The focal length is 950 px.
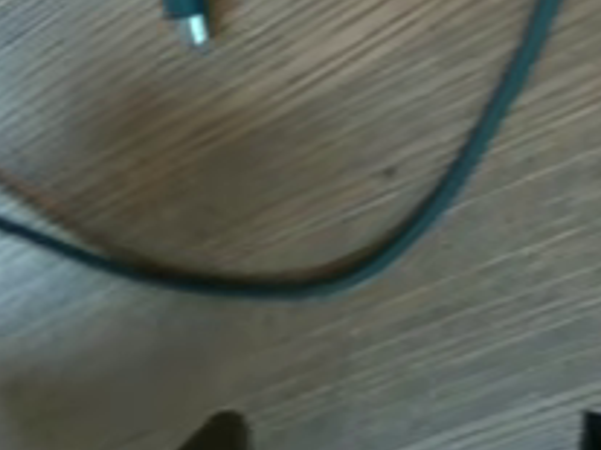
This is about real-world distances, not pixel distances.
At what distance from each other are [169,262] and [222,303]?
0.68 inches

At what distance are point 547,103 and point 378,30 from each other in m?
0.042

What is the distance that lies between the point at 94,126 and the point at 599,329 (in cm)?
13.5

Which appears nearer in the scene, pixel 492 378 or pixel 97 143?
pixel 492 378

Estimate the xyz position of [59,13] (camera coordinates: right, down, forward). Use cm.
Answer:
(-6.1, -5.5, 24.8)

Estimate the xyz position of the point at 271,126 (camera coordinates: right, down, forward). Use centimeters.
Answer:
(-0.6, -2.4, 22.7)

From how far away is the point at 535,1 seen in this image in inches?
7.65

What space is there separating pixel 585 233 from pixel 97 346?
13.2 cm

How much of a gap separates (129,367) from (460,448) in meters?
0.090

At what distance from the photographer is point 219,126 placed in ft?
0.766

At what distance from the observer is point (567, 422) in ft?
0.685

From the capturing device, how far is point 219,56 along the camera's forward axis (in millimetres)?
230

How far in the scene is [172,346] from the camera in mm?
250

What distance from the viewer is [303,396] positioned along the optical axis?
0.237 meters

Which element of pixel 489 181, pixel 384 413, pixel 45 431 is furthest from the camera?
pixel 45 431

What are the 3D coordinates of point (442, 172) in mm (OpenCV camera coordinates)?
(32, -12, 211)

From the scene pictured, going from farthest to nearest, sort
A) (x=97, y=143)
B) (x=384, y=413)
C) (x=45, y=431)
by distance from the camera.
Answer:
(x=45, y=431) → (x=97, y=143) → (x=384, y=413)

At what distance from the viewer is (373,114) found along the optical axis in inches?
8.48

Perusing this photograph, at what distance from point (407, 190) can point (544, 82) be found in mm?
40

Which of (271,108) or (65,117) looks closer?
(271,108)

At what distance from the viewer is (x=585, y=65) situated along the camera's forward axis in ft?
0.631

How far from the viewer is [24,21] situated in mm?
253
